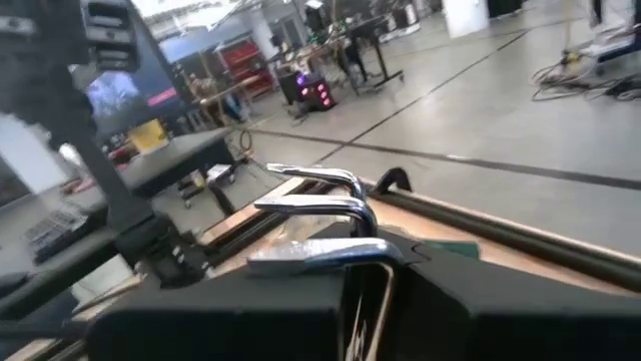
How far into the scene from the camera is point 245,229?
67.8 centimetres

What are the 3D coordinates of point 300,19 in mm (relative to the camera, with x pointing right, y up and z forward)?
(-309, 2580, 5157)

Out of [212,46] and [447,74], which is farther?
[212,46]

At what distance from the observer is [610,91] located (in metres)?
2.359

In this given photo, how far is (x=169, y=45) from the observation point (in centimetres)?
503.4

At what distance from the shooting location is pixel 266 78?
214.38 inches

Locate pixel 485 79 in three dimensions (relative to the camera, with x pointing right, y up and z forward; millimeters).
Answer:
(1800, 1114, 3531)

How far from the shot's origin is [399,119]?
3.465 meters

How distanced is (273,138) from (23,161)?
2.930 meters

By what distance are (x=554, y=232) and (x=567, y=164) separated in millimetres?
598

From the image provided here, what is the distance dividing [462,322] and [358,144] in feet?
10.785

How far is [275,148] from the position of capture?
13.838ft

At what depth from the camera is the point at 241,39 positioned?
17.095 feet

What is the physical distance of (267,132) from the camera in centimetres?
509.2

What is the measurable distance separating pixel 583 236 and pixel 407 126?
1.998 metres

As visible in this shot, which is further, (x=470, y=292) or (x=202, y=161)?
(x=202, y=161)

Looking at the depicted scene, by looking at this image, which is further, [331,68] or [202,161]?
[331,68]
